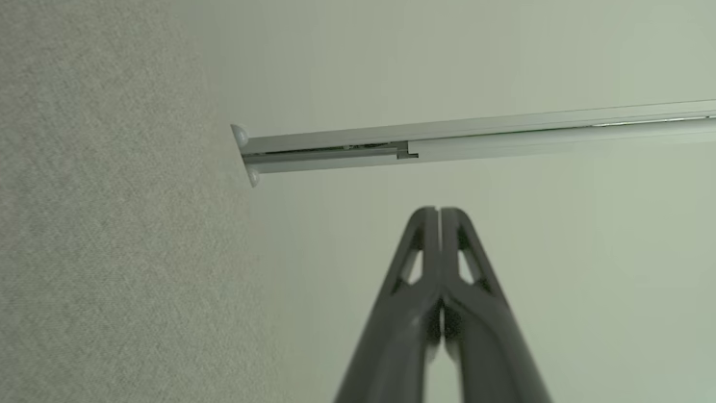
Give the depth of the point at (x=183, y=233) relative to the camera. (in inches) 12.1 inches
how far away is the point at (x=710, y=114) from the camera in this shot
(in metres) 0.683 metres
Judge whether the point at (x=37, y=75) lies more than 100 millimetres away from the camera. yes
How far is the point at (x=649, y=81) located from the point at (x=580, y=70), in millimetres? 119 millimetres
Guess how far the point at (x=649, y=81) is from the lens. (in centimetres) 67.0 centimetres
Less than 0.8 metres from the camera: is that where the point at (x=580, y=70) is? yes
